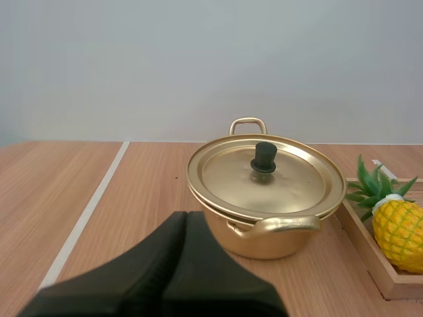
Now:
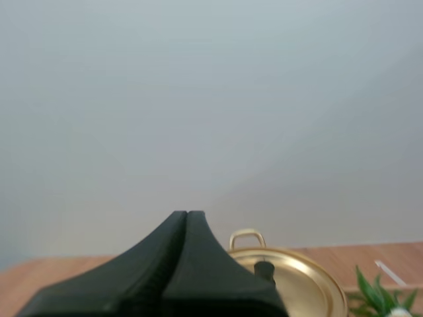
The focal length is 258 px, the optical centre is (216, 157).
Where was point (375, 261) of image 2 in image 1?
[372, 159]
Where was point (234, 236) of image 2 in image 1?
[235, 122]
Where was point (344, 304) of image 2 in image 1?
[342, 188]
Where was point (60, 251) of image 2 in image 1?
[54, 135]
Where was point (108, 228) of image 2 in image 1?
[101, 113]
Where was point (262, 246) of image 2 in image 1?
[264, 133]
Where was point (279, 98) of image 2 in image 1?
out of view
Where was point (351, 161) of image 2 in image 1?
[373, 51]
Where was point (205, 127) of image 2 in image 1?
out of view
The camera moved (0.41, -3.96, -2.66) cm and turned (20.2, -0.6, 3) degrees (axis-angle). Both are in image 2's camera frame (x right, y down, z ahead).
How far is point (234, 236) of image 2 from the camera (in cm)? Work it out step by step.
Same point in image 1: (235, 122)
Lens distortion: small
With the camera's turn undone = (235, 122) rotated by (-20.2, 0.6, -3) degrees = (239, 213)
Parallax in y = 213 − 236 = -23 px
Pixels from centre = 213 − 157 = 56 px
Depth = (focal length × move down − pixels from centre × move ahead) / parallax = (258 × (-3.96) − 56 × (-2.66)) / (-23) = (-1021.68 − (-148.96)) / (-23) = -872.72 / (-23) = 37.9 cm
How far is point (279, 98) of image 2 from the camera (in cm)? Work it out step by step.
Same point in image 1: out of view, so can't triangulate
Depth by eye ≈ 43.4 cm
